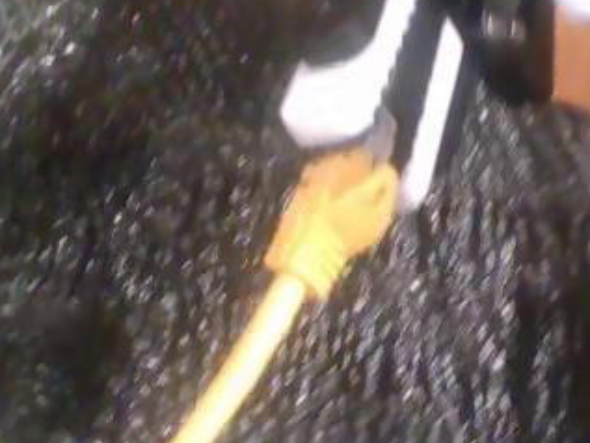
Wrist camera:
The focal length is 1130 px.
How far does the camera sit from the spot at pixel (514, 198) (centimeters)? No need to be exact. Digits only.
57

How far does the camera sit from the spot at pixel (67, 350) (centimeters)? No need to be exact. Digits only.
48

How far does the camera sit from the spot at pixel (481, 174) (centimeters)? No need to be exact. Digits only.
57

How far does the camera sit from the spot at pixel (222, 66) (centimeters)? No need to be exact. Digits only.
53

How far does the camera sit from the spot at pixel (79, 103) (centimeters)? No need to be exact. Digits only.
50

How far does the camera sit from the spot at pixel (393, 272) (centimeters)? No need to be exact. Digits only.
54

